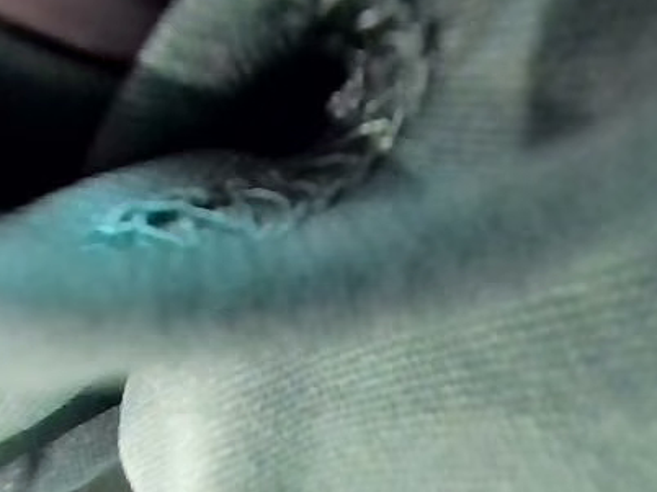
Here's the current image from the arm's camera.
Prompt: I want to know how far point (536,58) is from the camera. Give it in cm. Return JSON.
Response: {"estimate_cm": 5.1}

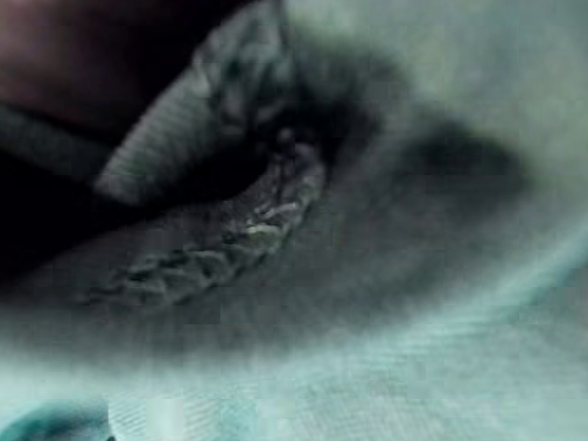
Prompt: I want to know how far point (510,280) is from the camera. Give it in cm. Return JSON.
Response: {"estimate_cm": 4.6}

